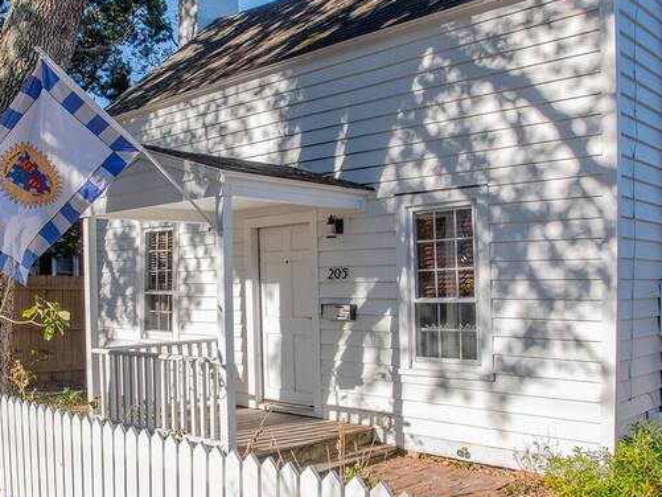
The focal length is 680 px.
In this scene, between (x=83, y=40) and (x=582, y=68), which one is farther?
(x=83, y=40)

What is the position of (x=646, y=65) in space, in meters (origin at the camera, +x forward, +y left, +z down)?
(6.97, -3.04, -1.76)

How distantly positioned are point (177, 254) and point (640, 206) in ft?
19.2

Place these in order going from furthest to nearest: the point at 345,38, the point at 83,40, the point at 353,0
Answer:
the point at 83,40 → the point at 353,0 → the point at 345,38

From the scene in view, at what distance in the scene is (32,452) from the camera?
16.3 feet

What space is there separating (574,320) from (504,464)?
1.55m

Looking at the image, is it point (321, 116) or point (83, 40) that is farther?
point (83, 40)

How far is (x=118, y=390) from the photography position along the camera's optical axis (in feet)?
23.1

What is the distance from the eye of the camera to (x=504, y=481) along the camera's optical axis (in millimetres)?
6256

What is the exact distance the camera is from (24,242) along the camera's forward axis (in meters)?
5.28

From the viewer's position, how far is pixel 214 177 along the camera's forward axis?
622cm

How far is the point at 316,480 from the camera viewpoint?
117 inches

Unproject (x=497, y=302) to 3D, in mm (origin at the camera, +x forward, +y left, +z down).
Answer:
(6680, -1586, 529)

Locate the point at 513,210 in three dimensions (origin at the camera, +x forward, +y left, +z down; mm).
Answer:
(6635, -1709, -342)

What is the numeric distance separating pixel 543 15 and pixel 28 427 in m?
5.75

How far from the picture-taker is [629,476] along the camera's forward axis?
565 centimetres

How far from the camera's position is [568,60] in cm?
640

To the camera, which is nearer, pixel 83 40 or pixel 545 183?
pixel 545 183

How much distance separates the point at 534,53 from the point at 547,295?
225cm

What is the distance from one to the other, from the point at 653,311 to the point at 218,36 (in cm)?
855

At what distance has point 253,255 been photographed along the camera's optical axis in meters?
8.75

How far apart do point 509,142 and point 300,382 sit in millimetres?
3692

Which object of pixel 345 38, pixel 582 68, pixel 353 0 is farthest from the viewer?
pixel 353 0
